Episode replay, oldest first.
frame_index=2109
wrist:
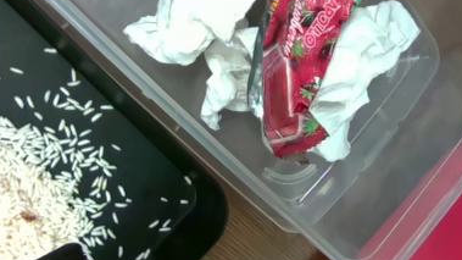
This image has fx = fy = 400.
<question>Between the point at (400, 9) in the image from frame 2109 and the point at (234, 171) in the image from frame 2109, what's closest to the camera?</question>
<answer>point at (234, 171) in the image from frame 2109</answer>
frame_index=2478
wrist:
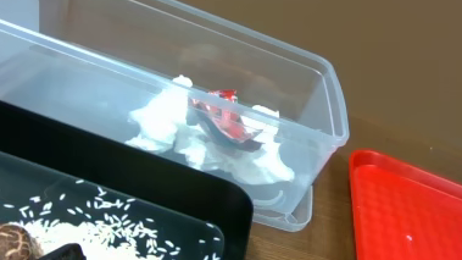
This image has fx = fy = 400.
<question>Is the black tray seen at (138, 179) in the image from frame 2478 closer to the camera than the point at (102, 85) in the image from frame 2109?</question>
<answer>no</answer>
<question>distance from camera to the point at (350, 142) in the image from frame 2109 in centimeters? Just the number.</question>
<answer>28.8</answer>
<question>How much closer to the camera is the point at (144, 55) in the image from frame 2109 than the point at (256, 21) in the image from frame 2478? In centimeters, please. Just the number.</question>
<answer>33.5</answer>
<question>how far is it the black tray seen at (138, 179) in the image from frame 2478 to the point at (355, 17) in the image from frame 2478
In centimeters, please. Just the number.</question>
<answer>39.7</answer>
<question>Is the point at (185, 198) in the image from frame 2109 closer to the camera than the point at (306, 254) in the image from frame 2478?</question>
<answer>yes</answer>
